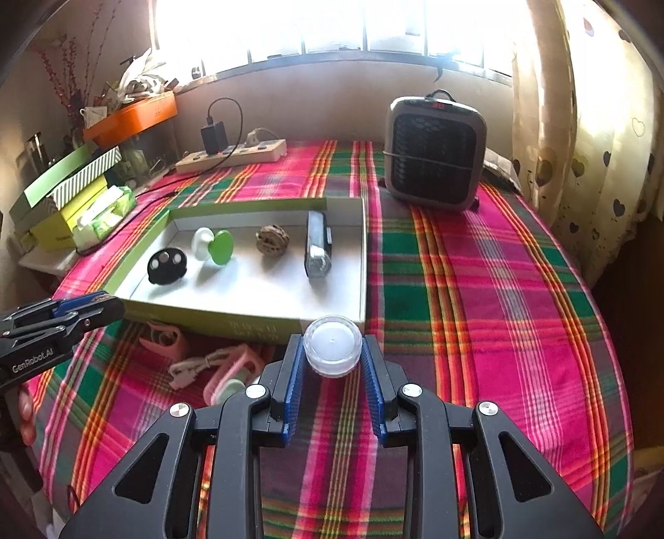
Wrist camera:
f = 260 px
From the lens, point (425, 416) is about 2.5 inches away.
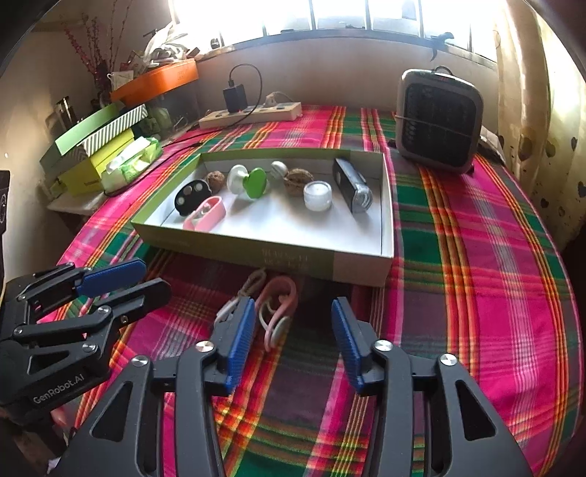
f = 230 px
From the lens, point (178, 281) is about 7.1 inches away.
